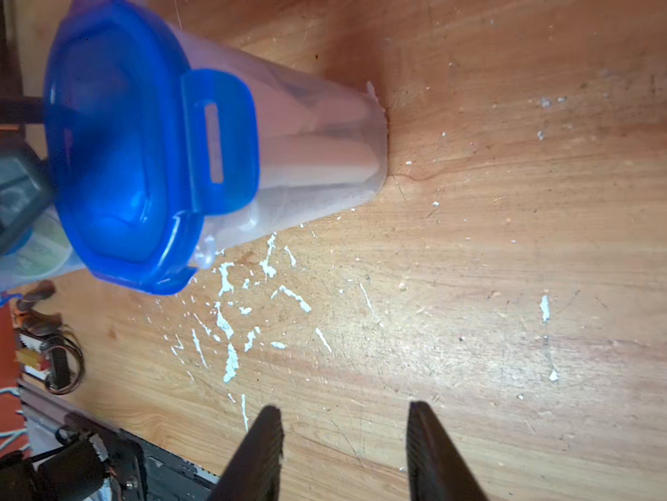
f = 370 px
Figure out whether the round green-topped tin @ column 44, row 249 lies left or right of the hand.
Confirmed: left.
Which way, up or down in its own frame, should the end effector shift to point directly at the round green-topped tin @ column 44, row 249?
You'd move down.
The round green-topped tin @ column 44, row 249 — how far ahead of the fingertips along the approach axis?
The round green-topped tin @ column 44, row 249: 13.9 cm.
